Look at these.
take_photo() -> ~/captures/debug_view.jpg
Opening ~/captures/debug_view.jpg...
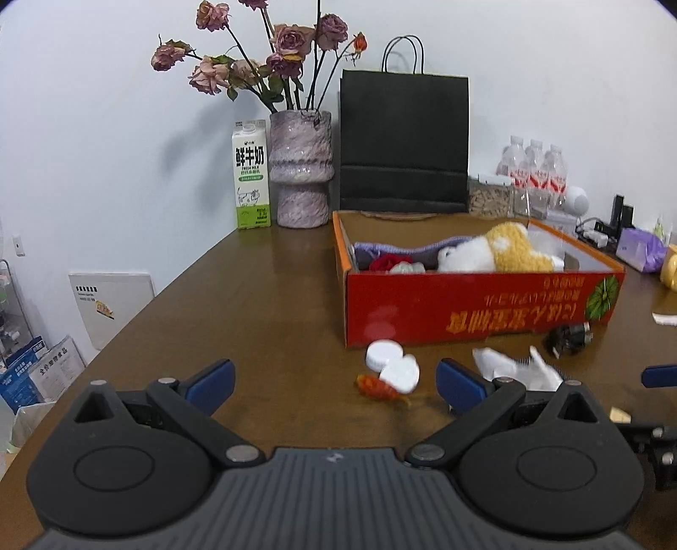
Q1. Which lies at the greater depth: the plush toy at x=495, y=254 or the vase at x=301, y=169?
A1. vase

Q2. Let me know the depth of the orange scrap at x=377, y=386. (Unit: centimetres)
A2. 20.8

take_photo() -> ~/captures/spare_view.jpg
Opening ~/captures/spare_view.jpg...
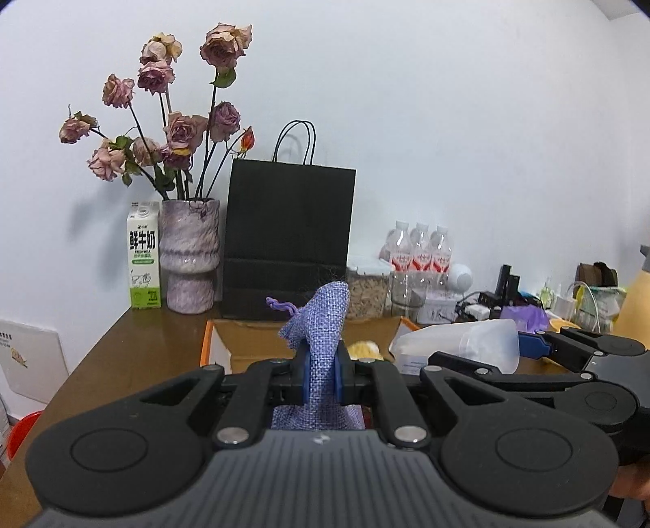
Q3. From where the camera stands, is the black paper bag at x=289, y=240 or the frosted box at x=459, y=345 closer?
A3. frosted box

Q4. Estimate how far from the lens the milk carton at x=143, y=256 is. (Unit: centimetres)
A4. 56.6

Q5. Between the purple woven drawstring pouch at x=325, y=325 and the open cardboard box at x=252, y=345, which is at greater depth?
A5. open cardboard box

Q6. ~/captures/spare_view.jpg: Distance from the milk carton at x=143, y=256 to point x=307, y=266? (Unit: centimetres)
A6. 35.5

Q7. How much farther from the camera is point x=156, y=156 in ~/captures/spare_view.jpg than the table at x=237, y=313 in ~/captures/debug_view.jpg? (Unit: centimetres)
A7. 17.8

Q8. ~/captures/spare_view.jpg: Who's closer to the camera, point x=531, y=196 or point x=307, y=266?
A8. point x=307, y=266

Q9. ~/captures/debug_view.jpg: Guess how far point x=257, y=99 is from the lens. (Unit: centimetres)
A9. 63.0

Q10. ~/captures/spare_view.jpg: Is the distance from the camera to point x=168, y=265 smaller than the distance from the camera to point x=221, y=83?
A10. No

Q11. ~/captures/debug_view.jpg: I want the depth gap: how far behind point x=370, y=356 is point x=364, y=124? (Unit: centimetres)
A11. 30.5

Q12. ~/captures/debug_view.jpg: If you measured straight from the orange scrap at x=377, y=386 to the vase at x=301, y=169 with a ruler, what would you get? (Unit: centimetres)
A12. 47.5

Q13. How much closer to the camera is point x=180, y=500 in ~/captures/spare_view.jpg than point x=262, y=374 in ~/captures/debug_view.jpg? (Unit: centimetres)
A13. 20.2

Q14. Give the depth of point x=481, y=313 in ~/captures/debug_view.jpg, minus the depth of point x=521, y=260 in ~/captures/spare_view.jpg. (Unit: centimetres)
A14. -61.0

